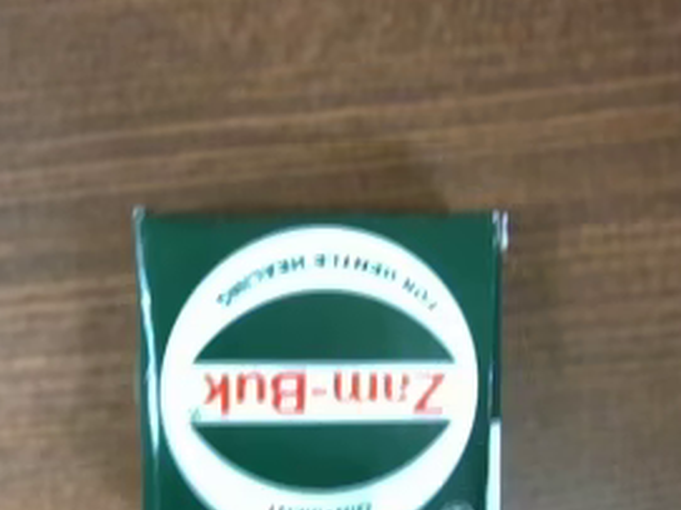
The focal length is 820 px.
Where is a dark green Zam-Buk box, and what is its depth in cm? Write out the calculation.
Position in the image: (317, 395)
Endpoints: (139, 388), (498, 388)
Size in pixels = 498 - 139 = 359 px
True size ≈ 6.4 cm
Depth = focal length · true size / size in pixels = 820 · 6.4 / 359 = 14.6 cm
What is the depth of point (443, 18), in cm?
16.6
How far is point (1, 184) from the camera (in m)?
0.16
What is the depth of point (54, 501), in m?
0.17
